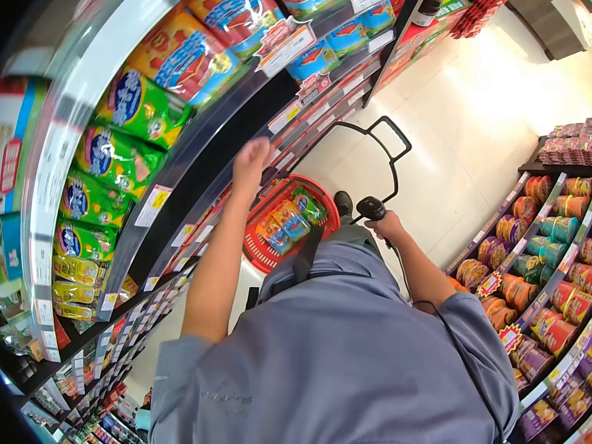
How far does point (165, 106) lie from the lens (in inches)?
10.39

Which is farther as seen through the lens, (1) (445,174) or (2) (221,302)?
(1) (445,174)

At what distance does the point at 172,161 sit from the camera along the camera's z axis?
0.329 meters

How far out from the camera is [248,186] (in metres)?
0.436

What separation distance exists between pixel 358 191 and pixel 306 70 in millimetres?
907

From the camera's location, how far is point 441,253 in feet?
3.841

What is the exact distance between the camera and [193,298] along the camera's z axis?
0.347 m

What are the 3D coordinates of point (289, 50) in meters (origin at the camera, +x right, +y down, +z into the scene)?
(-0.019, -0.259, 0.283)

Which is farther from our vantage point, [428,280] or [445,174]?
[445,174]

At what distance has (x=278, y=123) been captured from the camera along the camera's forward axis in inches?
21.39

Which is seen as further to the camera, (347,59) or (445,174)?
(445,174)

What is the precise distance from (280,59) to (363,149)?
1009 mm

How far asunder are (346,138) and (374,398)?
1243 millimetres

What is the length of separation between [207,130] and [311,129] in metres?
0.637

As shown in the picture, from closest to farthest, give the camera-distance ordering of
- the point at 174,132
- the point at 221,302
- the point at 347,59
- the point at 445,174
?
the point at 174,132
the point at 221,302
the point at 347,59
the point at 445,174

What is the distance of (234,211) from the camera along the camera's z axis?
1.357 feet

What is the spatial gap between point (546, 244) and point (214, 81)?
134.9 centimetres

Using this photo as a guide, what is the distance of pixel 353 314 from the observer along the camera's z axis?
0.279 m

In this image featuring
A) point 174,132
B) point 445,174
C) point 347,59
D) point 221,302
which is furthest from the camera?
point 445,174

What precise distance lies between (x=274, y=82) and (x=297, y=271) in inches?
18.06

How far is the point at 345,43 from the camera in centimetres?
43.4

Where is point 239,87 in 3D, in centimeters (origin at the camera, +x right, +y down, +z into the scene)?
(-8.9, -19.6, 29.5)

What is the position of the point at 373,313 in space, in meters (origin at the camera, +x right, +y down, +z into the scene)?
(0.098, 0.120, 0.275)
